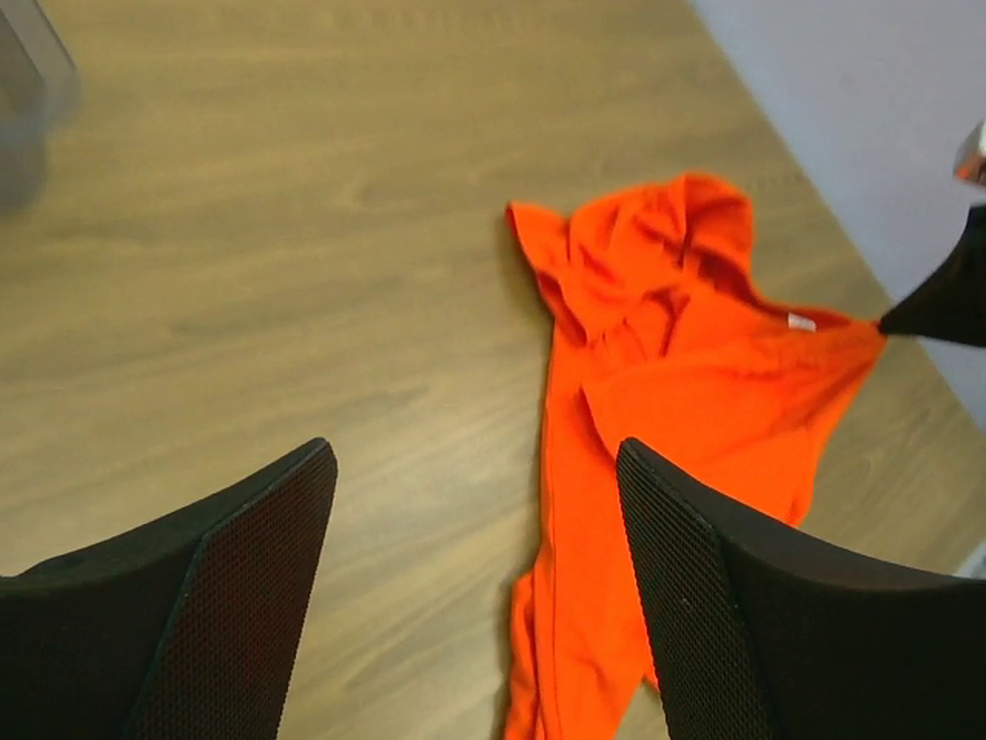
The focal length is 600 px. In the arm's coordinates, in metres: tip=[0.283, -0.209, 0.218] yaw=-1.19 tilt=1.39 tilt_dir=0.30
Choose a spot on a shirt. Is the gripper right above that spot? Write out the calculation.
Shirt: pixel (678, 386)
Where the gripper would land: (328, 575)
Offset right in the image ≈ 0.248 m
Offset up in the image ≈ 0.156 m
Image right, in the arm's axes = (cos(yaw), sin(yaw)) = (cos(-1.19), sin(-1.19)) = (0.372, -0.928)
Image up, in the arm's axes = (-sin(yaw), cos(yaw)) = (0.928, 0.372)
Move = offset right × image right + offset up × image up = 0.248 × (0.372, -0.928) + 0.156 × (0.928, 0.372) = (0.237, -0.172) m
Target = tip + move = (0.283, -0.209) + (0.237, -0.172) = (0.520, -0.381) m
Distance to move = √(0.237² + (-0.172)²) = 0.293 m
Lined up (within 0.02 m)? 0.293 ≥ 0.02, so no
